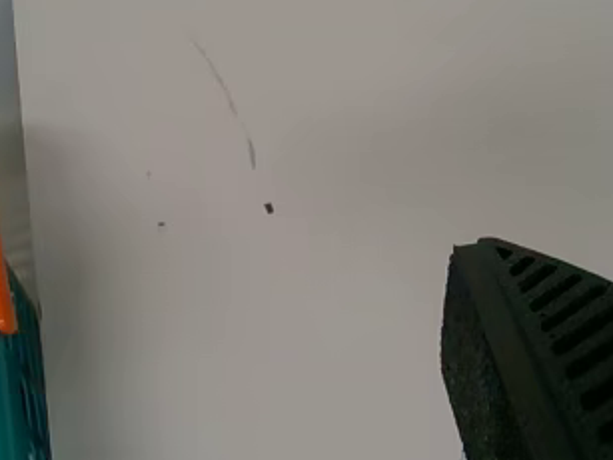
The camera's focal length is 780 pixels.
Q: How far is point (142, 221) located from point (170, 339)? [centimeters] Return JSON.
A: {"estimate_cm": 6.8}
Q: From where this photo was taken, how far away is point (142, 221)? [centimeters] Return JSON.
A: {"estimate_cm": 41.5}
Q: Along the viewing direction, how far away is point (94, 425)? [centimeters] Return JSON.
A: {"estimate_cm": 37.1}
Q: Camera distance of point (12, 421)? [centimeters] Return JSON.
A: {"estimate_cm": 31.8}
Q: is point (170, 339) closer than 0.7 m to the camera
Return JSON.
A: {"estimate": true}
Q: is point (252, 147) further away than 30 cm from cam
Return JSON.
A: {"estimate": true}
